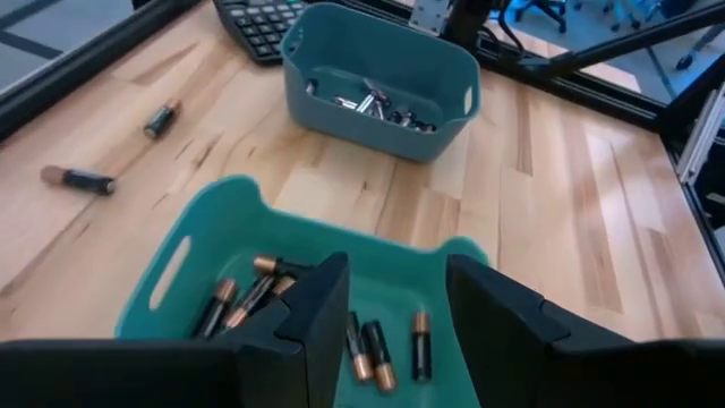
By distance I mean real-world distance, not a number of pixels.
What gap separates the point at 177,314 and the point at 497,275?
0.698 feet

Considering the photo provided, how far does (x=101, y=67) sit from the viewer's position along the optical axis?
0.380 meters

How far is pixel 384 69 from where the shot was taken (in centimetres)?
46.0

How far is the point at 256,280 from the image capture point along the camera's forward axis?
276 millimetres

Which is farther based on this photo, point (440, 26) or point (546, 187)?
point (440, 26)

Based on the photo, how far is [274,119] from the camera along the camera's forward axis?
397 millimetres

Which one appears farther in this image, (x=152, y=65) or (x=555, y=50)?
(x=555, y=50)

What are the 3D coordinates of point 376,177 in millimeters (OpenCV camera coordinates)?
(11, -32, 383)

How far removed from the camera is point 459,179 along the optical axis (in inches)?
16.15

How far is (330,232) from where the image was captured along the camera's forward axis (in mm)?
276

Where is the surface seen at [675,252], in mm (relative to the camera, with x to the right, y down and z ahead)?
(363, 51, 425)

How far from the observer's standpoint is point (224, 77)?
0.417 metres

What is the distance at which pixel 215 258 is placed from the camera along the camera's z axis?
26.6 cm

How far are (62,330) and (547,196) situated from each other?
0.464 m

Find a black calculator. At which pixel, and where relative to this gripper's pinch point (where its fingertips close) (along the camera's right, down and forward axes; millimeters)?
(255, 24), offset (-148, -250, 348)

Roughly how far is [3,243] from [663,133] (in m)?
0.816

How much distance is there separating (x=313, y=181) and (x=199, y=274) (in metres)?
0.144

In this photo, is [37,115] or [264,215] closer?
[264,215]
